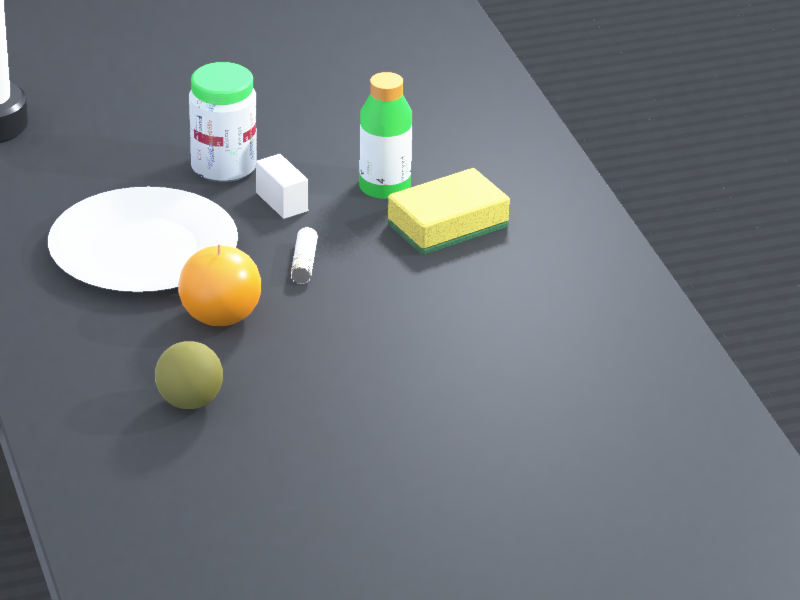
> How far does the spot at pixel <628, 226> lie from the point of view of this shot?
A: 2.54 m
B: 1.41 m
A
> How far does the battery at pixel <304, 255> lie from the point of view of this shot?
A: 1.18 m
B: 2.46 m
B
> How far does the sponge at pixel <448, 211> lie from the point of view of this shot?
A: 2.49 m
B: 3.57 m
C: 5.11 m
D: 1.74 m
A
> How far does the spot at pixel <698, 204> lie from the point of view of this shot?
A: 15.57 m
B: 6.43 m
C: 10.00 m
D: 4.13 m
D
